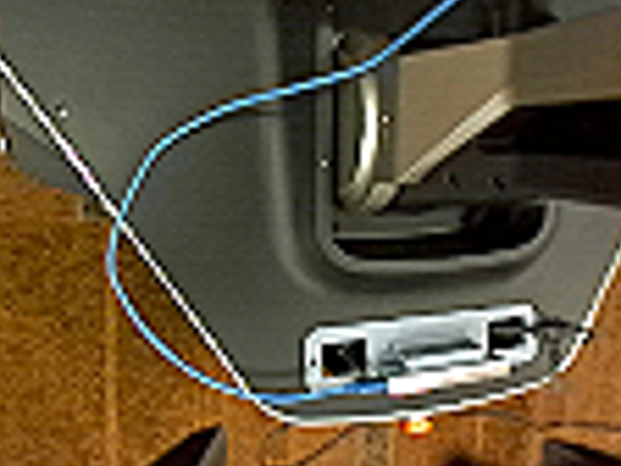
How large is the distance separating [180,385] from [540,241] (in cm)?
52.6

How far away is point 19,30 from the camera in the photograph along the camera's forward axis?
1.096ft

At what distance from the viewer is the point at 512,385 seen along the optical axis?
456 mm

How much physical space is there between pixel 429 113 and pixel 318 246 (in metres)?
0.14

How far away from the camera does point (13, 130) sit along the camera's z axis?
358 mm

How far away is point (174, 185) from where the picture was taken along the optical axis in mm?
364

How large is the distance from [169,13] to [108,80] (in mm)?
66

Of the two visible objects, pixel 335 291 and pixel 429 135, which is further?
pixel 335 291

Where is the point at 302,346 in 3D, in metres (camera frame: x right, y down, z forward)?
(-0.007, 0.091, 0.402)

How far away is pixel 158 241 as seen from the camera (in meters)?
0.36

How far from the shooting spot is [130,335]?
0.69 meters

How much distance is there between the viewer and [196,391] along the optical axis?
2.390ft

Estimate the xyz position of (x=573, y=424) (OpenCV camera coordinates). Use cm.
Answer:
(48.6, 35.4, 94.5)

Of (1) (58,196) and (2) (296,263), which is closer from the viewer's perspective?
(2) (296,263)

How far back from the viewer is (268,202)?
1.253ft

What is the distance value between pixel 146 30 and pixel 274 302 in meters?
0.22

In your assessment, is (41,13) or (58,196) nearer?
(41,13)

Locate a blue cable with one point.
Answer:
(141, 174)
